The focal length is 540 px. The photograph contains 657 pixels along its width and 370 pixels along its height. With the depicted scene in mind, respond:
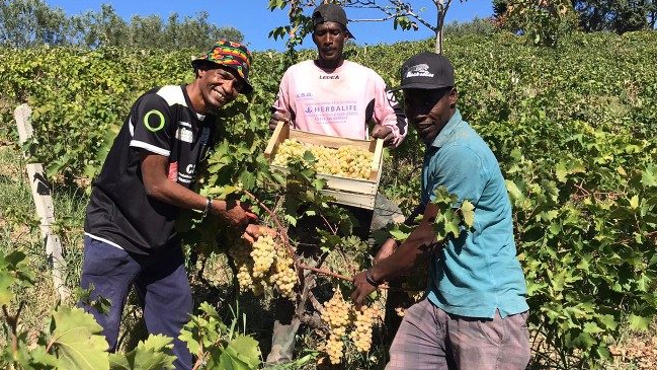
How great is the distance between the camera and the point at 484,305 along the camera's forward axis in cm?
230

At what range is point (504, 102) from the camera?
10600mm

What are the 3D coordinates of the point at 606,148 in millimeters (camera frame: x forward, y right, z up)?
(5073, 2556, 336)

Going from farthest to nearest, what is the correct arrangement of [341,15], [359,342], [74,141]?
[74,141] → [341,15] → [359,342]

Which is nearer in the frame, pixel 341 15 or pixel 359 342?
pixel 359 342

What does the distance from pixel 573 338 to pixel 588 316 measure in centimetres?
14

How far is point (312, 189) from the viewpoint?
277 centimetres

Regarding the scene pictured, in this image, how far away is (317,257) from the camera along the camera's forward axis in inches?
136

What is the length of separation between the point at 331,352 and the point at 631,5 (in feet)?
249

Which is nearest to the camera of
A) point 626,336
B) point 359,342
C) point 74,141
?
point 359,342

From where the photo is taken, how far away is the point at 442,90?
2.34 m

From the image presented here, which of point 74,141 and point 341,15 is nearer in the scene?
point 341,15

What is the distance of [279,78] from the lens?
821 cm

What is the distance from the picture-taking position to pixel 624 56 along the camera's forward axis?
1152 inches

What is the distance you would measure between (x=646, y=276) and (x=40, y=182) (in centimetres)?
409

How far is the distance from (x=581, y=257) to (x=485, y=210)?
42.4 inches

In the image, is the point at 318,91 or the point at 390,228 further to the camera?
the point at 318,91

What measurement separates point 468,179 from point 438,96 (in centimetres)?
41

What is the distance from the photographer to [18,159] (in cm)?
726

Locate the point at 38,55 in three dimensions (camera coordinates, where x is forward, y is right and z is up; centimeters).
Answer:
(1866, -1020, 456)

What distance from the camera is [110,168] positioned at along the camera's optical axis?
2.68m

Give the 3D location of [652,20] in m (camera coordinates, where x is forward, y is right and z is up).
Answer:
(67.69, 39.71, 20.14)

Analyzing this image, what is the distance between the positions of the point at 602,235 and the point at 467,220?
1361 millimetres
